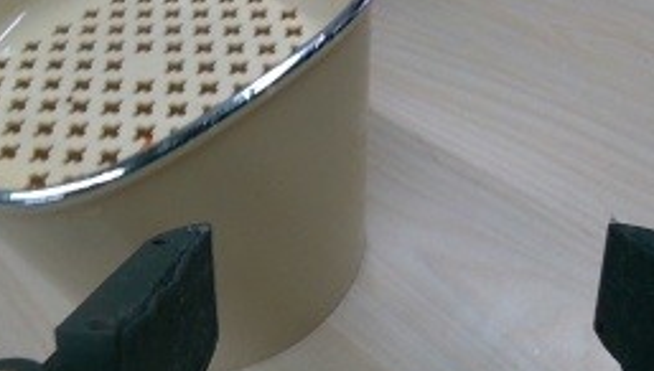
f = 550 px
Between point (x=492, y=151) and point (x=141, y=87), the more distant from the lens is point (x=492, y=151).
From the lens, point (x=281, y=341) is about 222 mm away.
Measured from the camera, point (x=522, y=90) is 314 mm away.
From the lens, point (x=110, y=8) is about 221 mm away.
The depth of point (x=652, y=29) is 336 mm.
